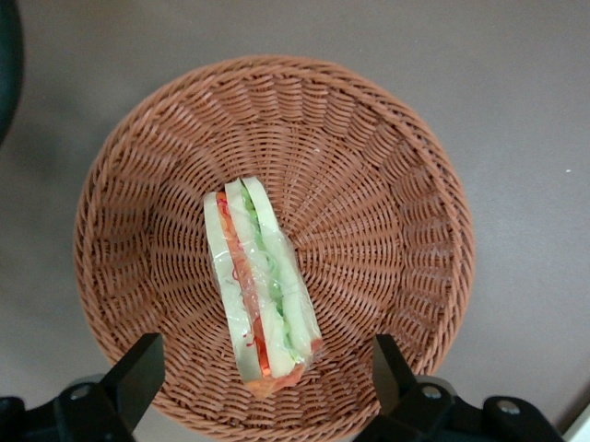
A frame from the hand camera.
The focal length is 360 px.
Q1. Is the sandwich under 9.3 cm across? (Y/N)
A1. Y

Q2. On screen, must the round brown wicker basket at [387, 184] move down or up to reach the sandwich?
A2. down

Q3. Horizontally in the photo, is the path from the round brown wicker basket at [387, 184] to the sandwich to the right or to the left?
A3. left

